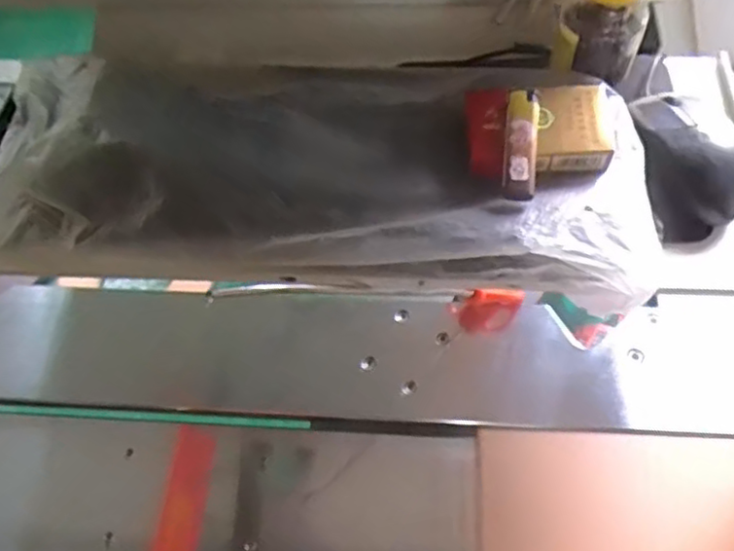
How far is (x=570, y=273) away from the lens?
1.408 ft

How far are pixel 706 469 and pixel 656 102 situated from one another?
27.6 cm

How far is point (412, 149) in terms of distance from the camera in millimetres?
460

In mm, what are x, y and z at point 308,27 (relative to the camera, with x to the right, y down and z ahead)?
(-59, -248, 674)

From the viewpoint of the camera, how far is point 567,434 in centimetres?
52.8

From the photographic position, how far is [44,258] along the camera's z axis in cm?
44.1

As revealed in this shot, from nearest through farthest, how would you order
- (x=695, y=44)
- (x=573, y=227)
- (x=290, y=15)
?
1. (x=573, y=227)
2. (x=290, y=15)
3. (x=695, y=44)

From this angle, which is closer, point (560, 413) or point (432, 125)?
point (432, 125)

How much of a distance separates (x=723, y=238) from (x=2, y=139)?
0.541 metres

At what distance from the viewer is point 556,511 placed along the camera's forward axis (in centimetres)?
49.7

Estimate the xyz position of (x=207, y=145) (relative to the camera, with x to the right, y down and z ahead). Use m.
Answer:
(-0.105, -0.085, 0.441)

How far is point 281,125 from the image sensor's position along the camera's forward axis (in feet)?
1.524

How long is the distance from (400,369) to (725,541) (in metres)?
0.272

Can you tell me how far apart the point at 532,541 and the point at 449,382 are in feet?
0.488

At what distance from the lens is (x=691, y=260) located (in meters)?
0.434

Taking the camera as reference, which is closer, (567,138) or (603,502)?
(567,138)

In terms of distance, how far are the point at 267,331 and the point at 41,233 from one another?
0.675ft

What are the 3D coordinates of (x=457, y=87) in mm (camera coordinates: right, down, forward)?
(69, -143, 512)

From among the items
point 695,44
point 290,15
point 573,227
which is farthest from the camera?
point 695,44

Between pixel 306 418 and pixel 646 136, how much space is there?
33.7cm

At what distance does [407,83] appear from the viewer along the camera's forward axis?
526 millimetres

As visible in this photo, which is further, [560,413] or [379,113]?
[560,413]

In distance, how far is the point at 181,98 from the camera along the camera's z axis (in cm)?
45.4
